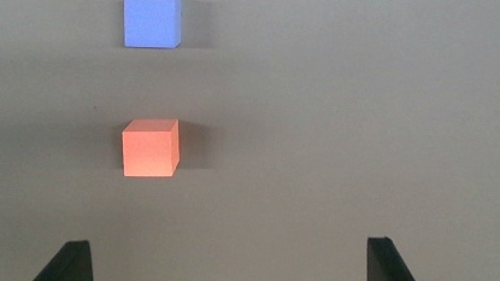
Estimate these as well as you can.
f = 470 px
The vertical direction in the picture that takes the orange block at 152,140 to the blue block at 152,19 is up.
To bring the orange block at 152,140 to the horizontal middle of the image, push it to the right.
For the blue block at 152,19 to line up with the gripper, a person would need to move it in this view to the right.
